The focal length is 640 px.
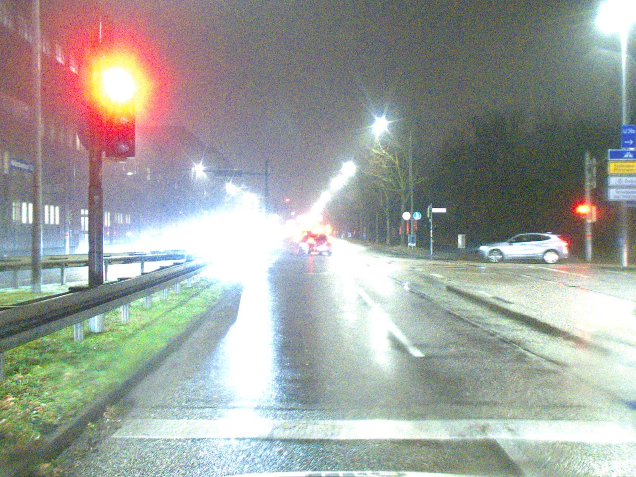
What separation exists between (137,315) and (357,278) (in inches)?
465

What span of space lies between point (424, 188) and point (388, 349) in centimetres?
4478

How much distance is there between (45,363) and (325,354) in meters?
3.44

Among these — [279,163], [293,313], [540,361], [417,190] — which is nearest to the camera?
[540,361]

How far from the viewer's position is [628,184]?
25.8 metres

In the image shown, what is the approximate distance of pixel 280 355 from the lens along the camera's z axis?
834cm

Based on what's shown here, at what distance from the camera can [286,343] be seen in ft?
29.9

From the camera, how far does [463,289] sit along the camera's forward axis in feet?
57.5

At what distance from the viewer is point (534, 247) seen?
32.1 meters

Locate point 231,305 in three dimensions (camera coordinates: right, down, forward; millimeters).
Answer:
(-1850, 1359, 13714)

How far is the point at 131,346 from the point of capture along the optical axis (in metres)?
7.45

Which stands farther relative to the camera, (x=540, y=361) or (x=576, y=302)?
(x=576, y=302)

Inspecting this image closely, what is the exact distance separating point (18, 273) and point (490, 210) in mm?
55611

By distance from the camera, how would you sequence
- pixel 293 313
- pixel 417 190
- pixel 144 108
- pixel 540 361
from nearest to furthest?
pixel 540 361 → pixel 144 108 → pixel 293 313 → pixel 417 190

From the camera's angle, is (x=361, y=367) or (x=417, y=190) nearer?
(x=361, y=367)

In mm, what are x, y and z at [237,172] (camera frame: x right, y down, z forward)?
(-5727, -4434, 45504)

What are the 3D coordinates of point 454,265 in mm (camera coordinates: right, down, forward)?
(6032, 1133, 28306)

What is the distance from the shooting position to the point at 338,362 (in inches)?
309

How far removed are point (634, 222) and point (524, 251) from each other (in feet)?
73.1

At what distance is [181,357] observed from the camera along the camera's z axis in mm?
8043

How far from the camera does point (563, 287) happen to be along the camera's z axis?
18.1 metres

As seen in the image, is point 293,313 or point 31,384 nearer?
point 31,384

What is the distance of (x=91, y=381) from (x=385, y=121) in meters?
49.1
